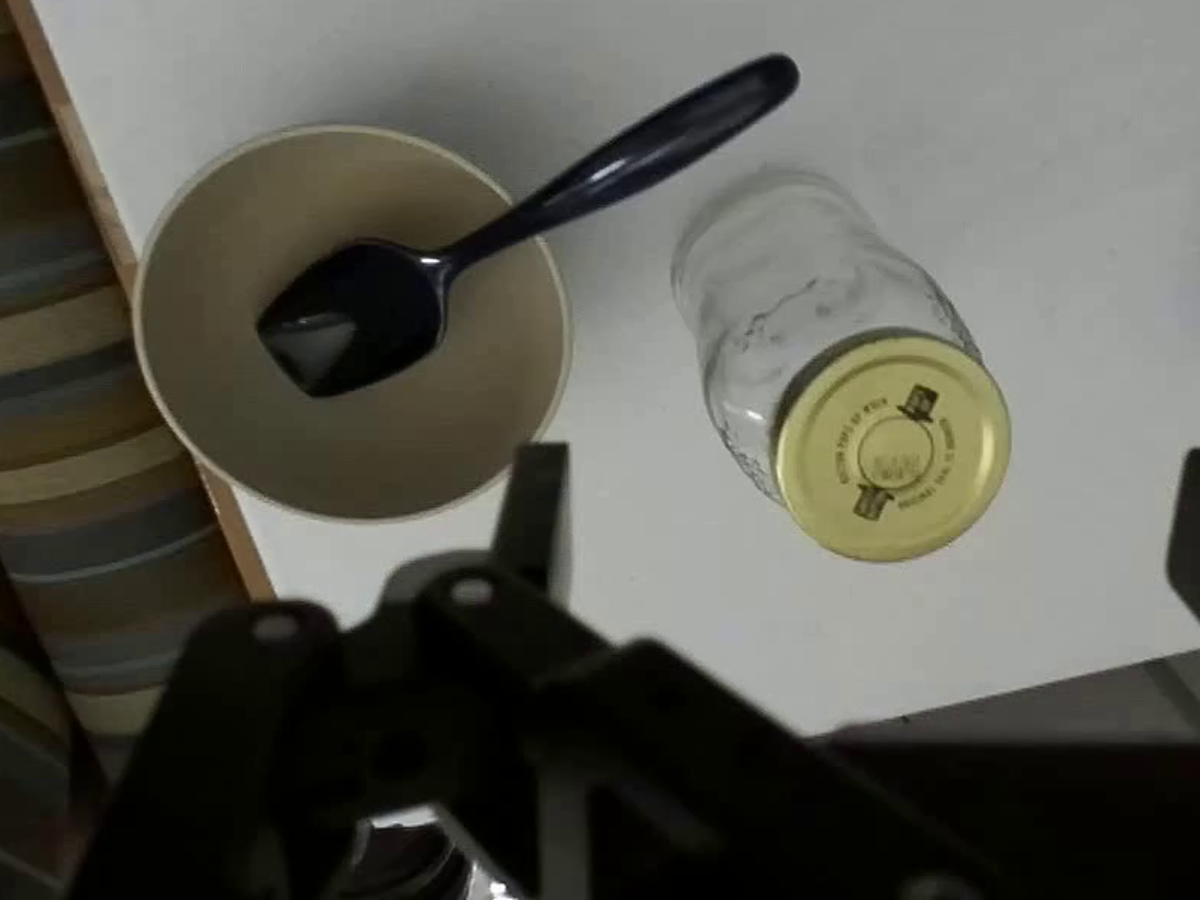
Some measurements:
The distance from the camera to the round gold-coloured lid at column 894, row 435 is 29.9 centimetres.
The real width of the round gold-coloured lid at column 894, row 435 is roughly 6.5 centimetres.
